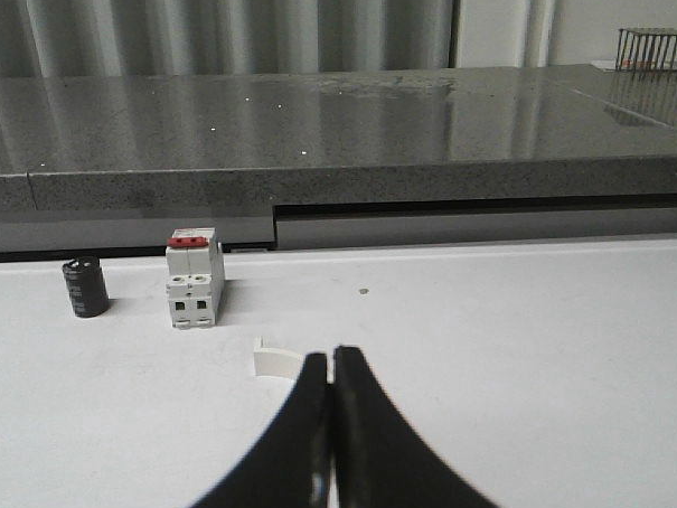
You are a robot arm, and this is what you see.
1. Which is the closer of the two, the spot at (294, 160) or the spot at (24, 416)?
The spot at (24, 416)
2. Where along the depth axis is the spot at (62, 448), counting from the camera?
35.0cm
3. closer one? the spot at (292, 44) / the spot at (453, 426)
The spot at (453, 426)
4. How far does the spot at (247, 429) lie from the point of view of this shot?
36.4cm
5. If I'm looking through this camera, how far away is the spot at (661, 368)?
41.5cm
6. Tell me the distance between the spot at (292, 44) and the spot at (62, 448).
87.5cm
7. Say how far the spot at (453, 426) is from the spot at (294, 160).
30.7cm
